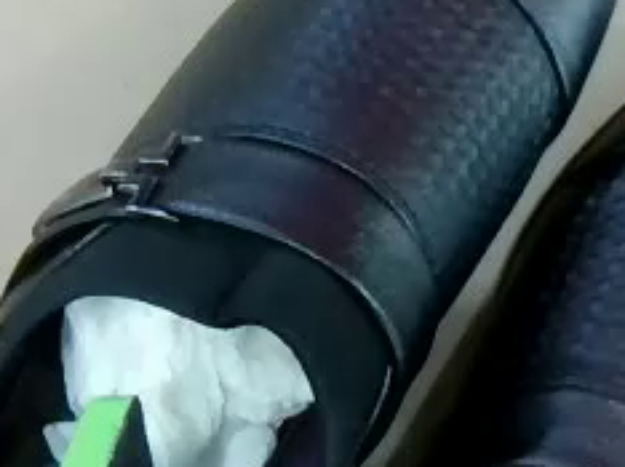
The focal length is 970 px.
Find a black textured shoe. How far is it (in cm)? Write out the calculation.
Position in the image: (332, 156)
Edges: (121, 150), (432, 332)
Size in the image = √((432 - 121)² + (332 - 150)²) = 360 px
Physical size ≈ 7.4 cm
Depth = focal length × physical size / size in the image = 970 × 7.4 / 360 = 19.9 cm
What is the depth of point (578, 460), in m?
0.176
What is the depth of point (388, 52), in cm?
21.1
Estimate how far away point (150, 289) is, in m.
0.166
